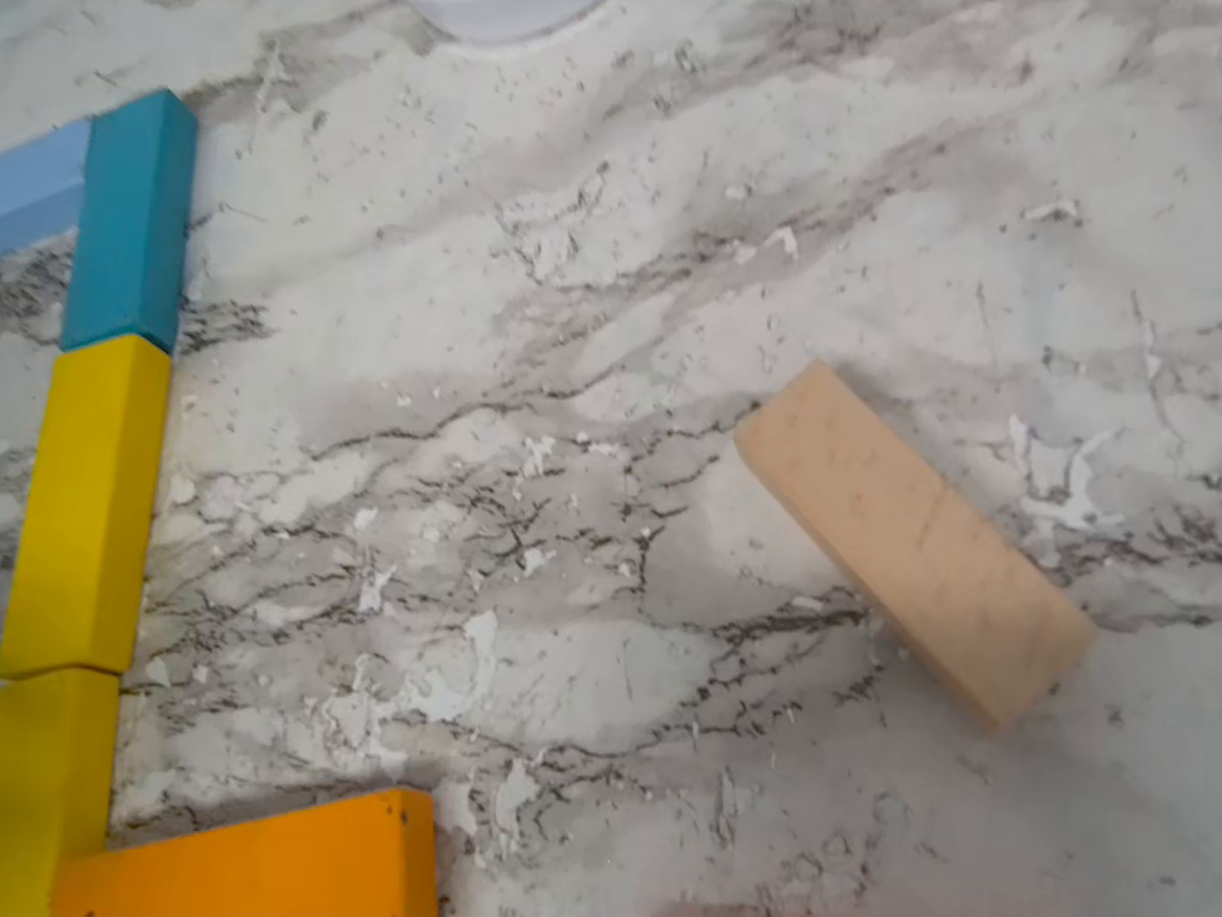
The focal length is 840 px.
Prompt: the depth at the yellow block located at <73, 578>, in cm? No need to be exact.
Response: 22 cm

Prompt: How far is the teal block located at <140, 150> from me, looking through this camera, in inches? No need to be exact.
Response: 11 in

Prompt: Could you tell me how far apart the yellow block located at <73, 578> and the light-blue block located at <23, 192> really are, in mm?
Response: 147 mm

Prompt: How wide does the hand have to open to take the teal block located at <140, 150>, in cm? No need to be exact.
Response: 3 cm

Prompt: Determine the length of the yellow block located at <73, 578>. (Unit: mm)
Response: 90 mm

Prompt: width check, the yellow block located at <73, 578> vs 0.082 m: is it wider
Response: No

